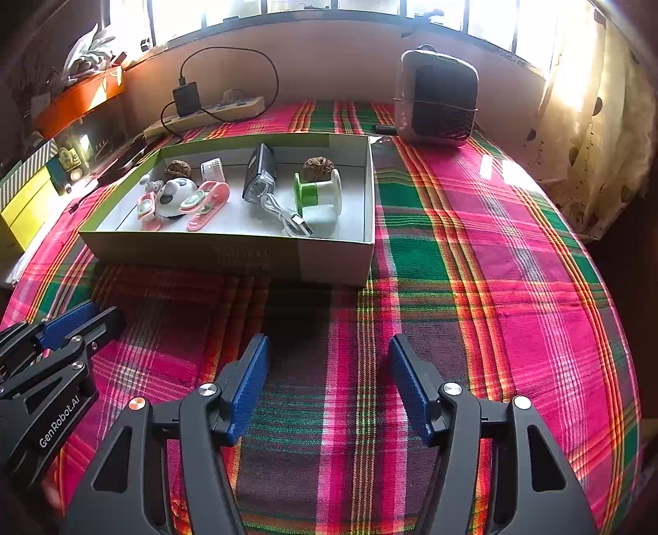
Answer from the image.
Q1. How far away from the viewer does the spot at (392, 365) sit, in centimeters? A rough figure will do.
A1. 11

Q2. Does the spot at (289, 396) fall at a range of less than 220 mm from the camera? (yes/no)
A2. Yes.

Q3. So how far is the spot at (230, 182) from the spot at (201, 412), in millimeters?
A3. 213

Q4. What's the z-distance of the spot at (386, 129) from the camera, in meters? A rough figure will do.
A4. 0.31

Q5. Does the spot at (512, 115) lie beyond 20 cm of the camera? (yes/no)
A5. Yes.

